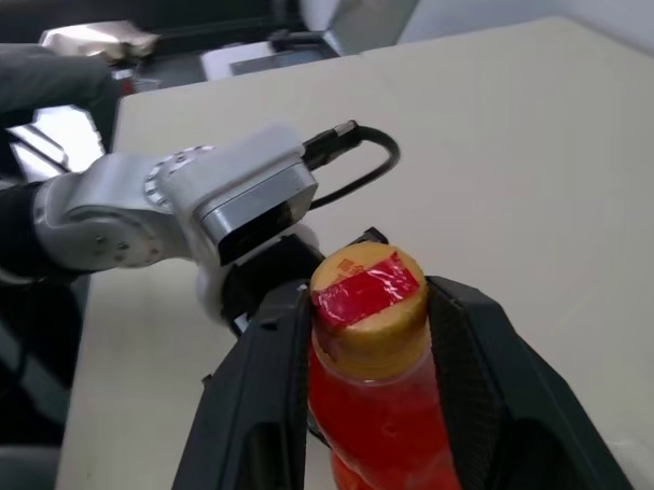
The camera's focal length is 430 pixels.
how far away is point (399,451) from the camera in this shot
Looks like 4.2 inches.
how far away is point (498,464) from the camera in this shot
Looks like 2.5 inches.
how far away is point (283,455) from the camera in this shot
Looks like 2.4 inches.
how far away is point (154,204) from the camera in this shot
Looks like 8.2 inches.
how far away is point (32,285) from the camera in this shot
Looks like 10.8 inches.
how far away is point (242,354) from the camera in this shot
Looks like 2.8 inches.
